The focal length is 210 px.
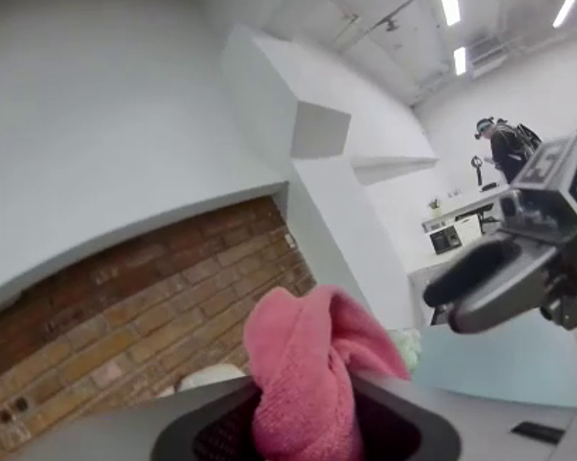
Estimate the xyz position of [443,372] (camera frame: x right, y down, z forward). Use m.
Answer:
(0.367, 0.322, 0.358)

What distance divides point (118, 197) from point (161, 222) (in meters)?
0.136

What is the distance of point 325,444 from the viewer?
57mm

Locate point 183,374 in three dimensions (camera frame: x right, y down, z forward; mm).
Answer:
(-300, 387, 472)

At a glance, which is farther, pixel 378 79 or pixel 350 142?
pixel 378 79

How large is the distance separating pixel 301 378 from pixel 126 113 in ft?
2.631

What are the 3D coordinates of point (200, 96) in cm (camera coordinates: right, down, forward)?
(-33.4, -51.9, 74.1)

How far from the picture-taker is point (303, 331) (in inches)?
3.56

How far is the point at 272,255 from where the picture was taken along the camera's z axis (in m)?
0.821

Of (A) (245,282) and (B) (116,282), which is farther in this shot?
(A) (245,282)

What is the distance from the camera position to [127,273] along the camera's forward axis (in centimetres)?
50.5

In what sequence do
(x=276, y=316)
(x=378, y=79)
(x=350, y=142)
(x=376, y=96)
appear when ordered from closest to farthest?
(x=276, y=316) < (x=350, y=142) < (x=376, y=96) < (x=378, y=79)

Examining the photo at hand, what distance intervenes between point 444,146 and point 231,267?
5.539 meters

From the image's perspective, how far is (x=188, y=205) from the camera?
1.856ft

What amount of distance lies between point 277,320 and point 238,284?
0.628m

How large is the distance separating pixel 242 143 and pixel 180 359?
748mm

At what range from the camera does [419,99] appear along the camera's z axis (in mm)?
4224

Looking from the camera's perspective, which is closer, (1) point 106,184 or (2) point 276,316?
(2) point 276,316

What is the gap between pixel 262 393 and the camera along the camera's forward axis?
8.2 centimetres

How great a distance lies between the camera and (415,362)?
0.425 metres

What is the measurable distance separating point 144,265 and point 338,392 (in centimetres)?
63.7

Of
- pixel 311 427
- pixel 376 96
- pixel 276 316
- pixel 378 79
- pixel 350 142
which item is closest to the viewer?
pixel 311 427

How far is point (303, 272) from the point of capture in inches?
34.68
